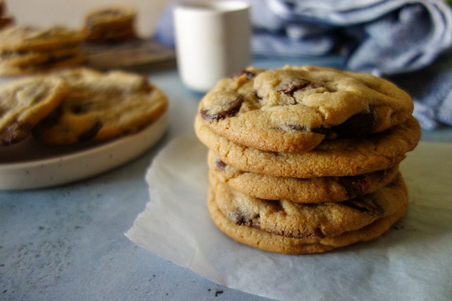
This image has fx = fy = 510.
Question: Could you estimate how far the blurred cookie on plate located at (101,107) is from the camera? Answer in a sentence.
Answer: The blurred cookie on plate located at (101,107) lies at roughly 31 centimeters from the camera.

Question: need distance the wooden cutting board located at (129,55) to the blurred cookie on plate located at (101,107)
Answer in a sentence.
Answer: The segment joining the wooden cutting board located at (129,55) and the blurred cookie on plate located at (101,107) has a length of 20 centimeters.

Question: What's the camera depth reading for the bottom cookie in stack located at (305,219)? Answer in a sentence.
Answer: In this image, the depth of the bottom cookie in stack located at (305,219) is roughly 22 centimeters.

Question: How far away from the viewer does the wooden cutting board located at (129,55) sit? Answer in a sentence.
Answer: The wooden cutting board located at (129,55) is at a depth of 49 centimeters.

Question: Actual length of the blurred cookie on plate located at (101,107), please. Answer in a sentence.
Answer: The length of the blurred cookie on plate located at (101,107) is about 8 centimeters.

